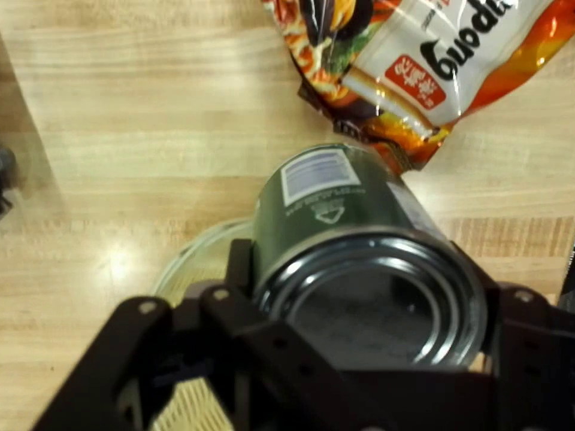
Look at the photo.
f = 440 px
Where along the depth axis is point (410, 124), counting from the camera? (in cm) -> 21.6
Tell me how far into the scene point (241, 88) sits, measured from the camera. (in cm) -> 23.5
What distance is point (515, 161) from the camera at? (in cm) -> 25.9
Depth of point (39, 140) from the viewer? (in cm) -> 23.9
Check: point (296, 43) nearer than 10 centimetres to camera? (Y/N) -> N
